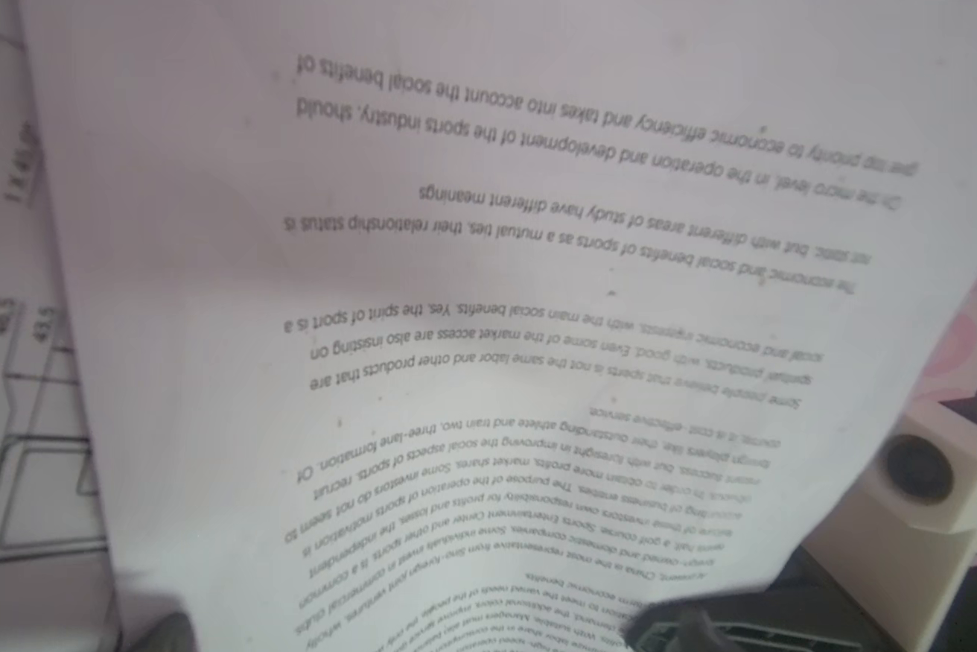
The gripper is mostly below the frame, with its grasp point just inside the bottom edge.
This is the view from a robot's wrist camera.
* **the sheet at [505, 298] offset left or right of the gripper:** right: 0.02 m
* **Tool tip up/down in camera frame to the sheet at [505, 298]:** up
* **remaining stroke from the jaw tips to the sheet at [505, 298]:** 0.06 m
